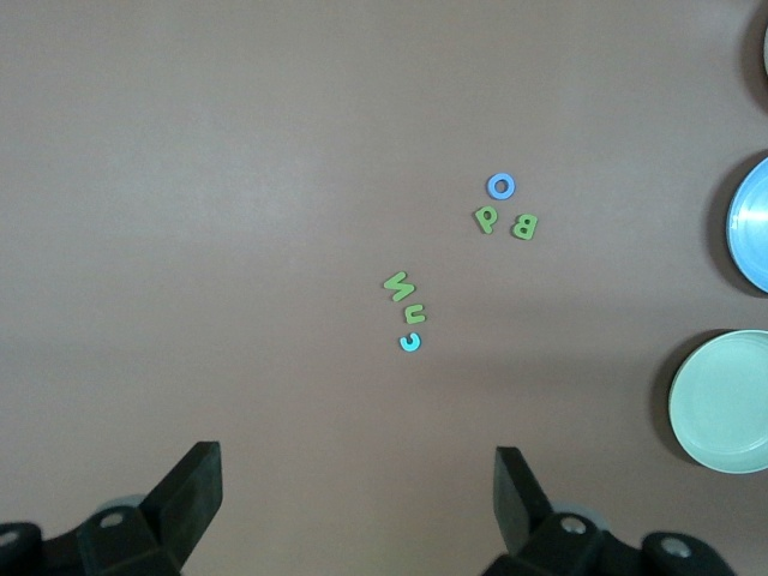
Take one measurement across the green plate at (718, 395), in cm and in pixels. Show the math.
Physical span: about 18.1 cm
Edge pixels: (718, 337), (718, 469)
Span in pixels = 469 - 337 = 132 px
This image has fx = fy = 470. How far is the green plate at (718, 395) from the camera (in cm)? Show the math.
Distance = focal length * physical span / span in pixels = 470 * 18.1 / 132 = 64.4 cm
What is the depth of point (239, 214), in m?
0.602
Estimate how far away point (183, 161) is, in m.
0.593
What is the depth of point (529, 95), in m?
0.591
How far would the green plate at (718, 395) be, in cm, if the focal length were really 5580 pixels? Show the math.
Distance = focal length * physical span / span in pixels = 5580 * 18.1 / 132 = 765.1 cm
